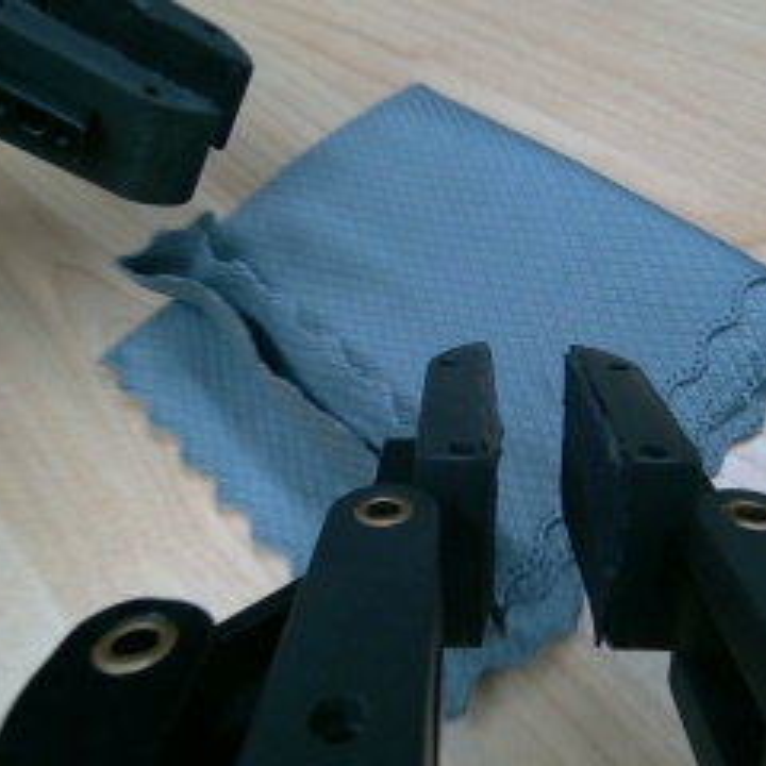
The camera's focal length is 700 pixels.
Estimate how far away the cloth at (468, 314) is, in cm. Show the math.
Real size ≈ 11.9 cm
Edge pixels: (260, 541), (595, 177)
Size in the image = √((595 − 260)² + (541 − 177)²) = 495 px
Distance from the camera = focal length × real size / size in the image = 700 × 11.9 / 495 = 16.8 cm
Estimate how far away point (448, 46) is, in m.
0.231
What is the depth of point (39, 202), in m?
0.214
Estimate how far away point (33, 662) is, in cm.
13.7
